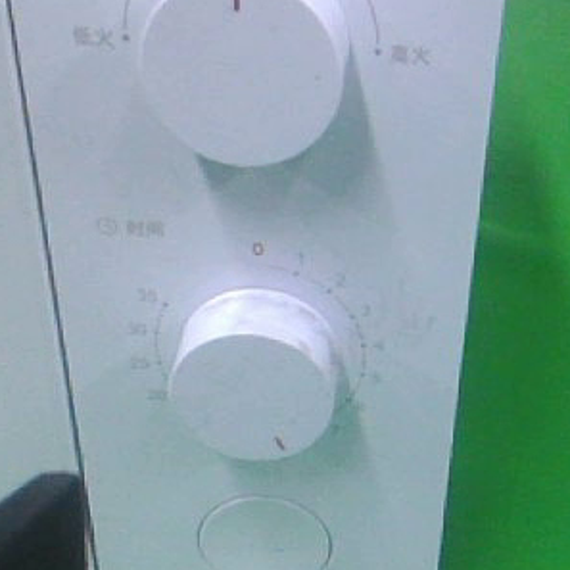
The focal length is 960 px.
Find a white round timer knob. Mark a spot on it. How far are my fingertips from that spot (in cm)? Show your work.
Where the fingertips would meet: pixel (378, 546), depth: about 12.0 cm
White round timer knob: pixel (258, 371), depth: about 20.4 cm
Forward = object depth - fingertip depth = 20.4 - 12.0 = 8.4 cm
Right of the fingertips: about -2.5 cm
Down from the fingertips: about -1.5 cm
Total distance = sqrt(forward^2 + right^2 + down^2) = sqrt(8.4^2 + (-2.5)^2 + (-1.5)^2) = 8.9 cm
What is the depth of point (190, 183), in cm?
19.9
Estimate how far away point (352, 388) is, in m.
0.225
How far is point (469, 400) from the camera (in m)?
0.381
